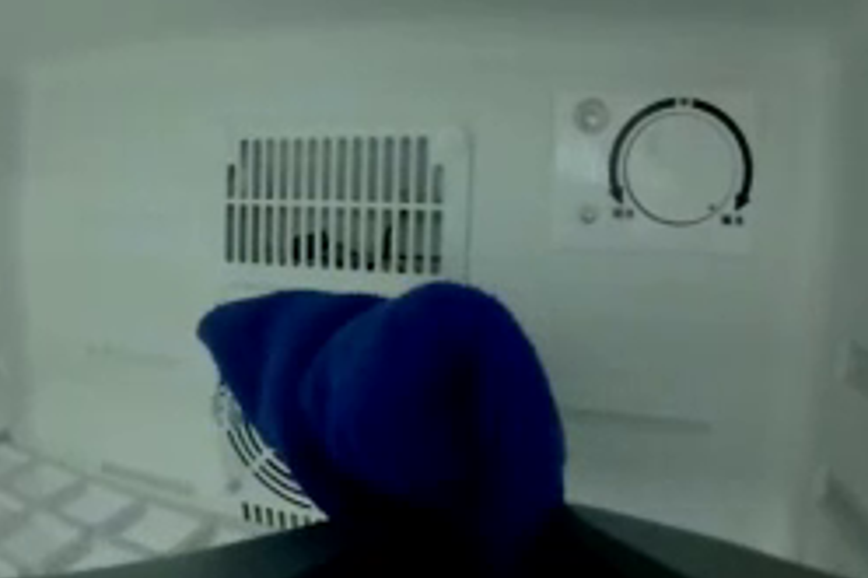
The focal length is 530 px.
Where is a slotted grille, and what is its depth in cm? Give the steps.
Pixel: (365, 201)
Edge pixels: (341, 134), (341, 271)
Size in pixels = 271 - 134 = 137 px
Physical size ≈ 4.8 cm
Depth = focal length · physical size / size in pixels = 530 · 4.8 / 137 = 18.6 cm
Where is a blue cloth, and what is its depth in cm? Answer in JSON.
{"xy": [418, 401], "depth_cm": 8.9}
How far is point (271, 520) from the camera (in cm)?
18.7
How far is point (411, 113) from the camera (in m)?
0.17
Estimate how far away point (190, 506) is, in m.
0.19
